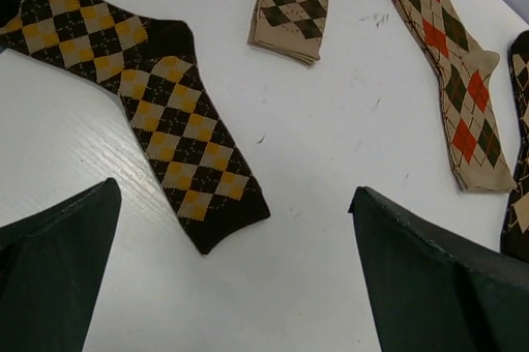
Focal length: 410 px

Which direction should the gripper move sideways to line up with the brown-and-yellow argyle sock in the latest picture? left
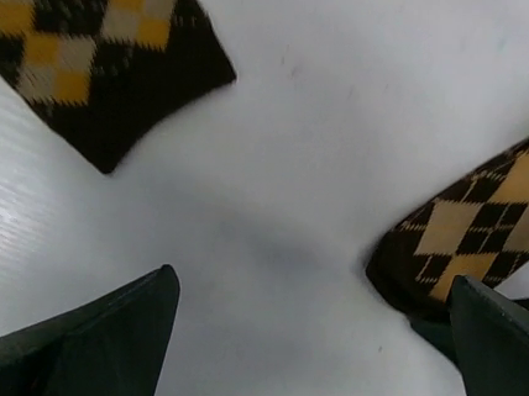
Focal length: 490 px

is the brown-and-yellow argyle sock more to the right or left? left
